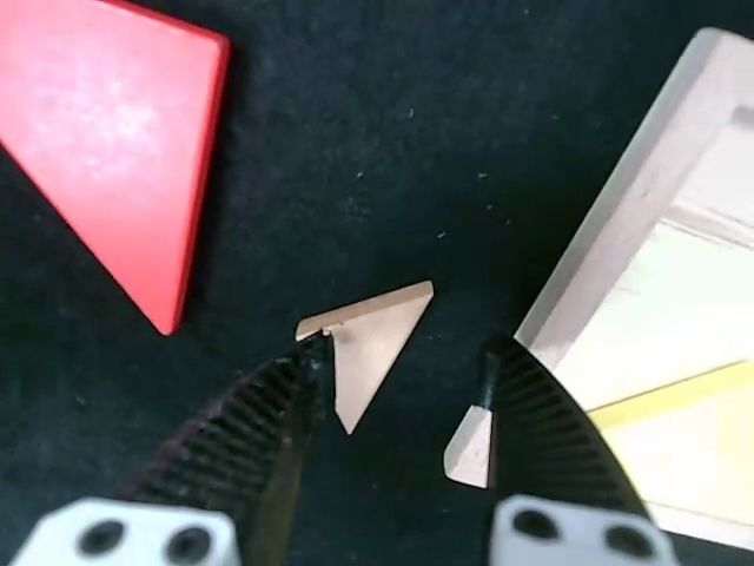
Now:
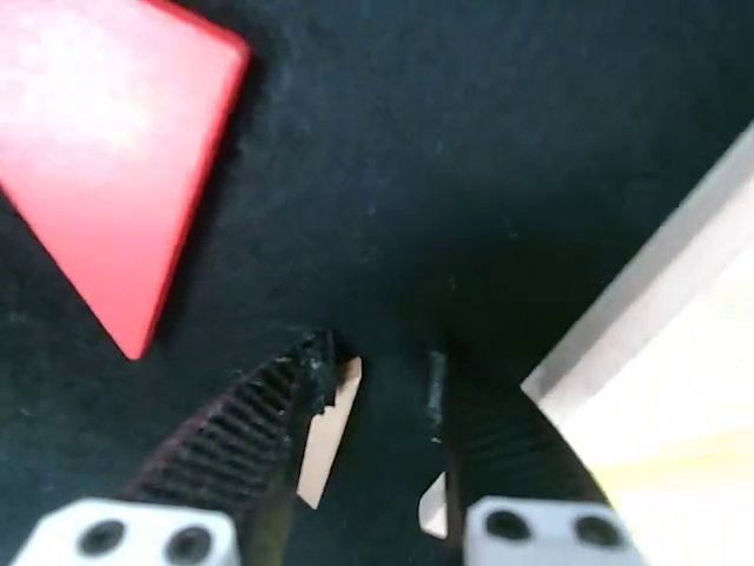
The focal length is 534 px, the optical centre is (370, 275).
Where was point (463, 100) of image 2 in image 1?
[426, 67]
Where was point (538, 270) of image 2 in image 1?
[519, 216]
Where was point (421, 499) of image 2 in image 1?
[445, 450]
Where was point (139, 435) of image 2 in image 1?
[181, 412]
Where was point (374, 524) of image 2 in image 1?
[404, 481]
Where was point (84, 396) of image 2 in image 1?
[129, 379]
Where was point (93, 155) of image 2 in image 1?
[114, 153]
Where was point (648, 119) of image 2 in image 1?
[595, 62]
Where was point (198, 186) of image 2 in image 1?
[205, 171]
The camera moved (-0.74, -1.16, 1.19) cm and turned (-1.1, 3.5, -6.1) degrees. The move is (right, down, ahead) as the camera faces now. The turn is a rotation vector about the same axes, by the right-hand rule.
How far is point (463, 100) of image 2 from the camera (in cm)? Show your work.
Match in image 1: (426, 67)
Lens distortion: small
With the camera's turn undone = (426, 67) rotated by (1.1, -3.5, 6.1) degrees = (416, 62)
Disparity in x = 416 - 463 = -47 px
Pixels from centre = 416 - 370 = 46 px
Depth = (focal length · move right - pixels from centre · move ahead) / disparity = (534 · (-0.74) - 46 · 1.19) / (-47) = (-395.16 - 54.74) / (-47) = -449.9 / (-47) = 9.6 cm
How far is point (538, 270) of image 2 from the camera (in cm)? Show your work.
Match in image 1: (519, 216)
Lens distortion: small
With the camera's turn undone = (519, 216) rotated by (1.1, -3.5, 6.1) degrees = (491, 221)
Disparity in y = 221 - 270 = -49 px
Pixels from centre = 221 - 275 = -54 px
Depth = (focal length · move down - pixels from centre · move ahead) / disparity = (534 · (-1.16) - (-54) · 1.19) / (-49) = (-619.44 - (-64.26)) / (-49) = -555.18 / (-49) = 11.3 cm
